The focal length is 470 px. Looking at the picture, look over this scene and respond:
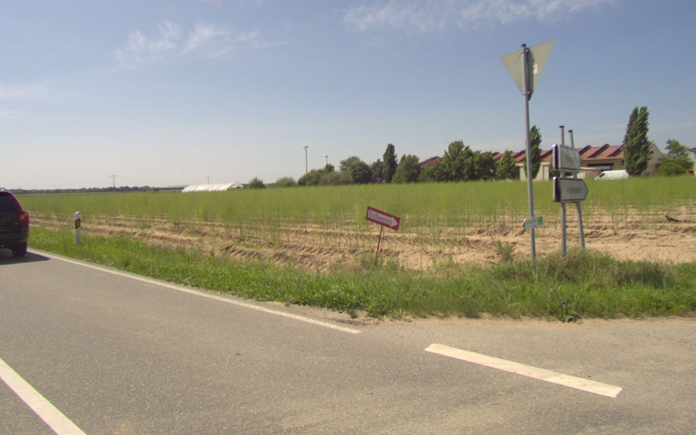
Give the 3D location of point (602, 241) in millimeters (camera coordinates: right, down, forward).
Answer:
(6375, 577, 11989)

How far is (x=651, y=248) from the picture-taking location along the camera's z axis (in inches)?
387

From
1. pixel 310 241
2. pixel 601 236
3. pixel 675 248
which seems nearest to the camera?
pixel 675 248

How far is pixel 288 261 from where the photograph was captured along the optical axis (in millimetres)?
11335

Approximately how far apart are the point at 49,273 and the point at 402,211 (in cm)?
930

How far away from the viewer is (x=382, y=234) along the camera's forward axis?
47.9 feet

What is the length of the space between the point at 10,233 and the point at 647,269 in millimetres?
12079

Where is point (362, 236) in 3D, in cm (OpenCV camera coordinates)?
(44, 60, 1492)

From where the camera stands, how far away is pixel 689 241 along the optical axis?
10815mm

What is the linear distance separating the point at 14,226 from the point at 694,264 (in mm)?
12723

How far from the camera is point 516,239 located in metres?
13.5

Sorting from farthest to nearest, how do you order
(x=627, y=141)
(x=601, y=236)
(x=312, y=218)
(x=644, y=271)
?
1. (x=627, y=141)
2. (x=312, y=218)
3. (x=601, y=236)
4. (x=644, y=271)

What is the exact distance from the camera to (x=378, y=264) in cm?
1023

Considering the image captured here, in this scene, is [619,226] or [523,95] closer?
[523,95]

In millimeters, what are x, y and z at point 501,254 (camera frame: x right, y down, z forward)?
(3261, 761, 10126)

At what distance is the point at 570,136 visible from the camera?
7.40 meters

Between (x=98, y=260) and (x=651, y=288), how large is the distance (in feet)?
35.5

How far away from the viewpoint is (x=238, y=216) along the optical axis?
67.5 feet

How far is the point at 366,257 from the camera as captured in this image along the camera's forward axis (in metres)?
11.1

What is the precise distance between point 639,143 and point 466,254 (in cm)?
8065

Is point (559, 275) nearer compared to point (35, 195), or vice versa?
point (559, 275)

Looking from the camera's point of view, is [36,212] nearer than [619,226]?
Yes

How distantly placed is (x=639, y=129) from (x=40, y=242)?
86.9m
